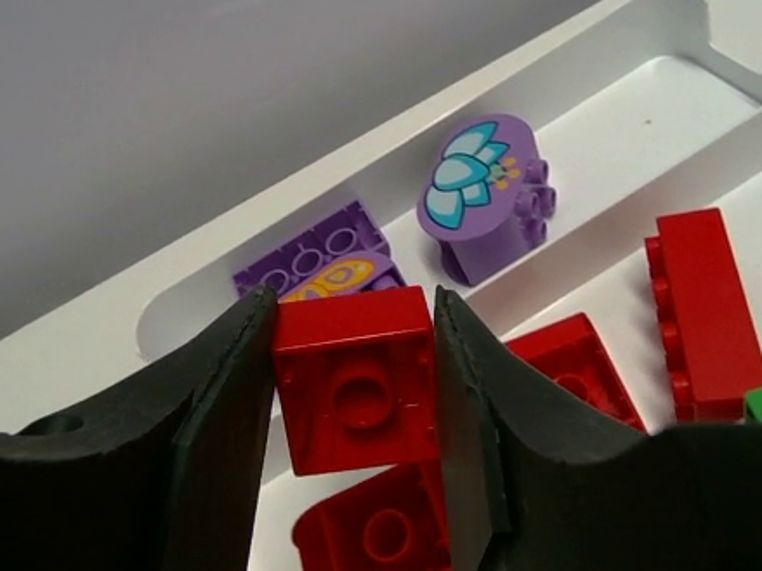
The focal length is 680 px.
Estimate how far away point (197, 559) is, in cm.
8.2
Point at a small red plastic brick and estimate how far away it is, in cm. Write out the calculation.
Pixel: (353, 354)
Endpoints: (346, 296), (368, 466)
Span in pixels = sqrt((368 - 346)**2 + (466 - 296)**2) = 171 px
Real span ~ 3.4 cm
Depth = focal length * real span / span in pixels = 680 * 3.4 / 171 = 13.5 cm
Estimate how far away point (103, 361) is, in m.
0.32
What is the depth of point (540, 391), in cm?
9.1
